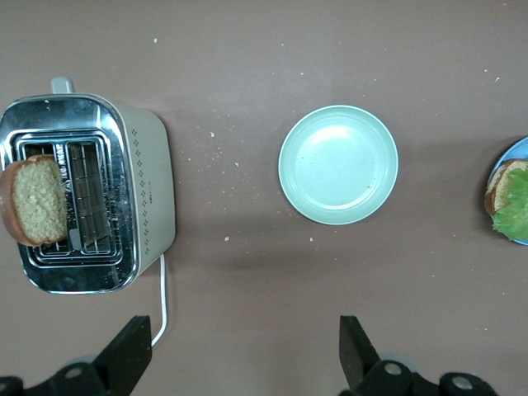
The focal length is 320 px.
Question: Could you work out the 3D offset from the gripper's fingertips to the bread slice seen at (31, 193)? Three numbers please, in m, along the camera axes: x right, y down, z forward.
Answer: (-0.259, -0.072, 0.199)

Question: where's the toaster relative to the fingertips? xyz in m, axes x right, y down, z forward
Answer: (-0.174, -0.127, 0.208)

